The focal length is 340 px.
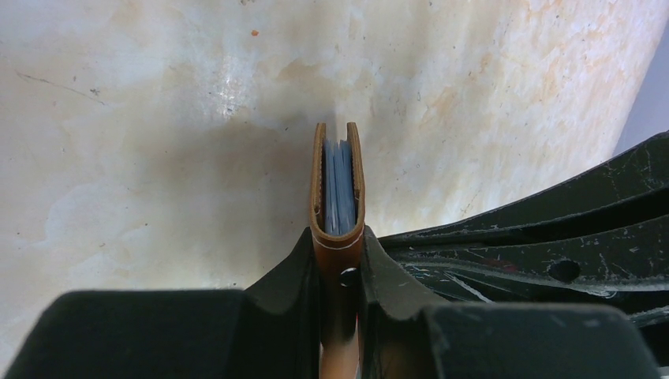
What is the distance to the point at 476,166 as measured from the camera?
11.08 inches

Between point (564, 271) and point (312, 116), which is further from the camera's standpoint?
point (312, 116)

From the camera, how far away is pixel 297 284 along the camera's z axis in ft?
0.275

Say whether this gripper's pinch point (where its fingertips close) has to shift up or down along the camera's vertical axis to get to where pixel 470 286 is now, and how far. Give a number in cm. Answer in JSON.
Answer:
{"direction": "down", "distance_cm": 2.2}

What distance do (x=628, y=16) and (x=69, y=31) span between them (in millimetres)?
547

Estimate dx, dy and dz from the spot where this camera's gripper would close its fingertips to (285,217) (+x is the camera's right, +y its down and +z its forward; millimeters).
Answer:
(-27, -5, 20)

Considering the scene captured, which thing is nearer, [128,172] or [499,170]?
[128,172]

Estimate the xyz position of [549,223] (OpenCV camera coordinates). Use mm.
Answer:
(80, 13, 128)

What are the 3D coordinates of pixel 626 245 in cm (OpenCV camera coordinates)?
(9.1, 1.8, 10.7)

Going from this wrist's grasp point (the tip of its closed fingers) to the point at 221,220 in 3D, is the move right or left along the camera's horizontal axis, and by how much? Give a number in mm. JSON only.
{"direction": "left", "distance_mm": 51}

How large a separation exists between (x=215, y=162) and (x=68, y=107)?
5.0cm

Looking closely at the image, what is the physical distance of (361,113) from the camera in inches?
7.03

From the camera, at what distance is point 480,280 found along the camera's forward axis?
0.142m

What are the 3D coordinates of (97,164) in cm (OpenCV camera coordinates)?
(-8.0, -0.8, 11.1)

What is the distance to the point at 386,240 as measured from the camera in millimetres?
157

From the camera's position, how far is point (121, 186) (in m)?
0.118

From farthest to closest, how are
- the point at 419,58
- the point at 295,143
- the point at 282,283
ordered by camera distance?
the point at 419,58 > the point at 295,143 > the point at 282,283

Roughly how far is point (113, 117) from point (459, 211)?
253 mm

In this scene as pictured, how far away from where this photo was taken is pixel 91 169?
0.110 m

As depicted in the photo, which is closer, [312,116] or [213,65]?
[213,65]

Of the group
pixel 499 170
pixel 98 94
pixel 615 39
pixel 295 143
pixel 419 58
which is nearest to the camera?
pixel 98 94

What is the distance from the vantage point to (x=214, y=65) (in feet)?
0.408

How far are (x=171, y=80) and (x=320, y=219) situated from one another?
0.233 ft

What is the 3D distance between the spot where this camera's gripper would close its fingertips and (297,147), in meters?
0.045

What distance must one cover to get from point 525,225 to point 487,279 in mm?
27

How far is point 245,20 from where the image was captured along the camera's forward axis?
12.6 cm
